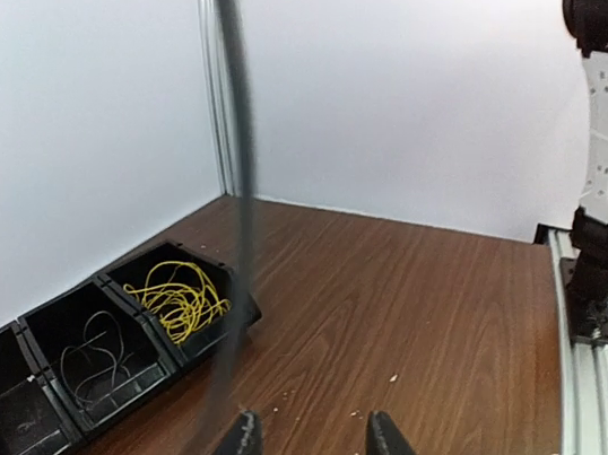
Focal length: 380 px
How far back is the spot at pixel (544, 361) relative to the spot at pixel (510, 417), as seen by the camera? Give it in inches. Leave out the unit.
2.1
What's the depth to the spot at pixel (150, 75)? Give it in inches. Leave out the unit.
26.0
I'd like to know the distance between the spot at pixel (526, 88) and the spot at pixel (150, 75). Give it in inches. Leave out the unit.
26.9
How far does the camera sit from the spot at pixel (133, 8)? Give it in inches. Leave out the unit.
22.9
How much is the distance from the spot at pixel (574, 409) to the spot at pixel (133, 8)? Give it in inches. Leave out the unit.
34.9
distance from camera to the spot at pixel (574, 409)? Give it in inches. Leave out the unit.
11.2
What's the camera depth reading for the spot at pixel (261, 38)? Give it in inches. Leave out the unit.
28.6
